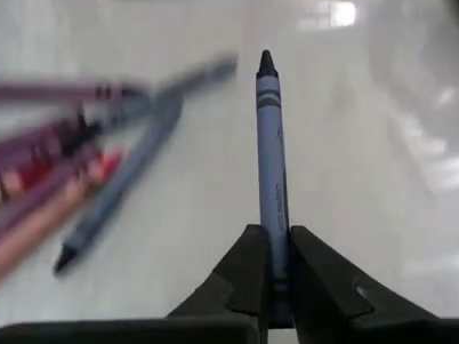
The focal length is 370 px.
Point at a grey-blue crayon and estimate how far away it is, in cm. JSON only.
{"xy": [105, 205], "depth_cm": 14.0}
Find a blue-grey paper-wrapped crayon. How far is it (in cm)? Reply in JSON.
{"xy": [270, 132], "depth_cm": 11.2}
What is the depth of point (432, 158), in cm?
19.5
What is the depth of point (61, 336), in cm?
3.6
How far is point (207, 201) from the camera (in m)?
0.155
